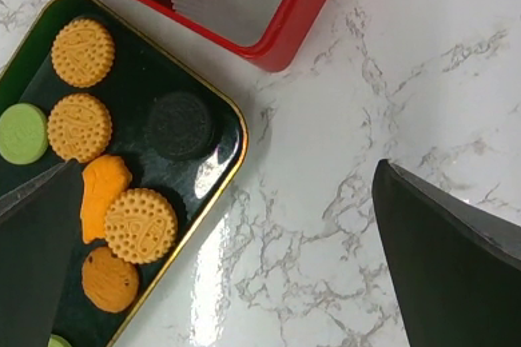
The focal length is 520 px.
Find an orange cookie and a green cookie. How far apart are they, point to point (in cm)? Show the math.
Orange cookie: at (110, 279), depth: about 34.3 cm
Green cookie: at (22, 126), depth: about 37.7 cm
Offset across the image: about 12.3 cm
Depth offset = 37.7 - 34.3 = 3.4 cm
Straight-line distance = sqrt(offset across the image^2 + depth offset^2) = sqrt(12.3^2 + 3.4^2) = 12.8 cm
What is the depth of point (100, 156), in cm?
34.5
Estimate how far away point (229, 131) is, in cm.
33.4
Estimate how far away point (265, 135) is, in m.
0.333
